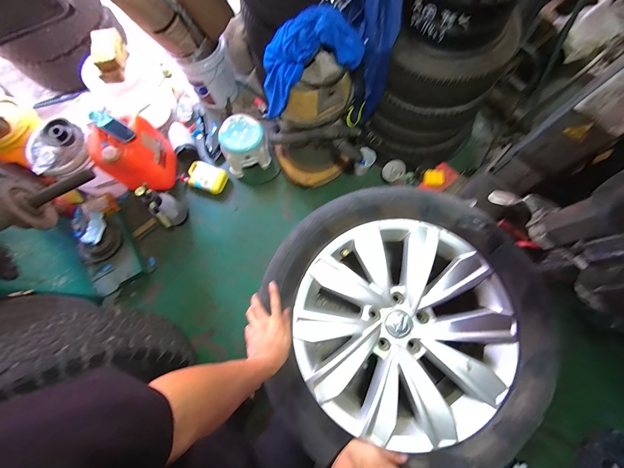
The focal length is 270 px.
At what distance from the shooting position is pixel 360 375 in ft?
2.509

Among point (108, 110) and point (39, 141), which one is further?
point (108, 110)

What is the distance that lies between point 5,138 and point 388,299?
181.5cm

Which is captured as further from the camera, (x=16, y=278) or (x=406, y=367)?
(x=16, y=278)

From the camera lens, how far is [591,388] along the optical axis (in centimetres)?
119.9

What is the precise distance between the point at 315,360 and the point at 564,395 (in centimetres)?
139.8

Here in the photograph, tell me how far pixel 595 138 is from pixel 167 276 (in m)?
1.713

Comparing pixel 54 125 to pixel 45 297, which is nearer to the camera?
pixel 45 297

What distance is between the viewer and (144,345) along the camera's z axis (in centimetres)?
87.8

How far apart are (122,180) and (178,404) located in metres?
1.444

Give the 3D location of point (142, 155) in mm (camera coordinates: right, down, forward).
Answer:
(-837, -390, 1344)

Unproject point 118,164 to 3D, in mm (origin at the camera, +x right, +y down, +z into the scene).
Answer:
(-931, -336, 1311)

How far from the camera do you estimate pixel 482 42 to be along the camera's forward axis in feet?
2.998

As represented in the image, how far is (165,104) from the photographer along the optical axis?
166.2 cm

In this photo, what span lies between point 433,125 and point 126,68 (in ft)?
5.049

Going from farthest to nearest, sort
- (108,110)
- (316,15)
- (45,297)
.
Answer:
(108,110)
(45,297)
(316,15)

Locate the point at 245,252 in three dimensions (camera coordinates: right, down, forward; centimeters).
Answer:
(-37.9, 10.6, 155.4)

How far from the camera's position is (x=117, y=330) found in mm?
861

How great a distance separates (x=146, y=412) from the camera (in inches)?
10.30

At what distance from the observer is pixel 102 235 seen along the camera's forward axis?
4.524 ft

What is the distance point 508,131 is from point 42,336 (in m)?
1.949

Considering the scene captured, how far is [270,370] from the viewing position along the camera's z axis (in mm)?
517

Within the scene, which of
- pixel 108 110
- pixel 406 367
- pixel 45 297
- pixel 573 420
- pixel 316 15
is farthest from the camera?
pixel 108 110
